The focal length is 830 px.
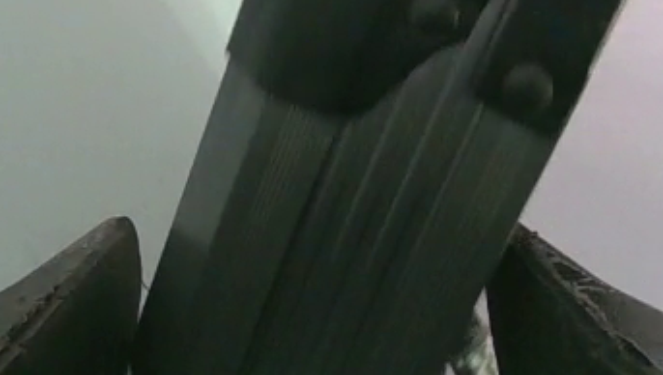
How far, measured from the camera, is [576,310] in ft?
0.326

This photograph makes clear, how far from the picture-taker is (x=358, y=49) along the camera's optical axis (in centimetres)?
8.7

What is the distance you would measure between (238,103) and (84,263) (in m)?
0.039

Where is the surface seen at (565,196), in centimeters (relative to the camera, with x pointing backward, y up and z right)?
(-59.0, -0.5, 16.5)

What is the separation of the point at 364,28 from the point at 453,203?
2.4cm

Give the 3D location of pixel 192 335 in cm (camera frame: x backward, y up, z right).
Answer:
(-11.0, -1.9, -1.8)

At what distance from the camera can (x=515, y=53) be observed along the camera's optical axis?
0.085m

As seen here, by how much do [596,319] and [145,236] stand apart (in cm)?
26.6

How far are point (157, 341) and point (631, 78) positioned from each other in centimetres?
49.8

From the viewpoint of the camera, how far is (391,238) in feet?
0.324

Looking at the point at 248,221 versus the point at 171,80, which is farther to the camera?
the point at 171,80

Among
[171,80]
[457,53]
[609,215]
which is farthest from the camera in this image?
[609,215]

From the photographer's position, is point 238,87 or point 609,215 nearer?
point 238,87

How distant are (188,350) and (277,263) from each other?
0.77 inches

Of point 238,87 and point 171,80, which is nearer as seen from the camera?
point 238,87

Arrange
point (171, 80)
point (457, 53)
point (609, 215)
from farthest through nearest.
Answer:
point (609, 215) > point (171, 80) > point (457, 53)

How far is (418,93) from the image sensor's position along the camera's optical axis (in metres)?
0.090

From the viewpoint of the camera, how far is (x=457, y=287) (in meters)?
0.102

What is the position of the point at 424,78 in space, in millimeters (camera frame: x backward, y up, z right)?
(-89, 12, 10)

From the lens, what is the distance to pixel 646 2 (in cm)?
53.5

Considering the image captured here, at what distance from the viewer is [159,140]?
38.2 centimetres

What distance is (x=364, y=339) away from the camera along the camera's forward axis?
105 mm
